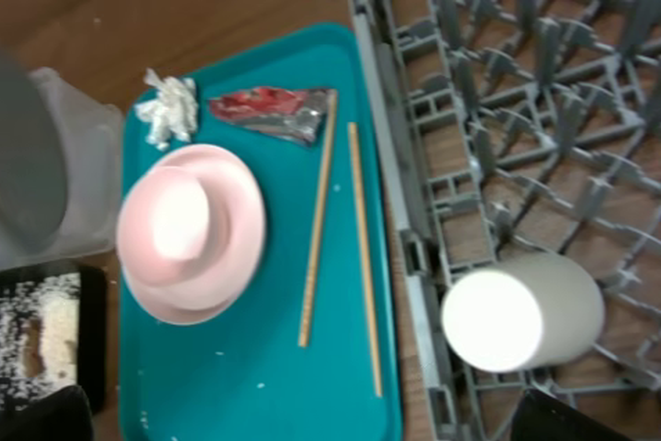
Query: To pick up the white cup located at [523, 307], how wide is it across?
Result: 57 mm
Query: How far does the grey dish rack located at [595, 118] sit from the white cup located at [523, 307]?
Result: Around 186 mm, point to point.
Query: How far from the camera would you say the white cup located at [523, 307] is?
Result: Depth: 231 mm.
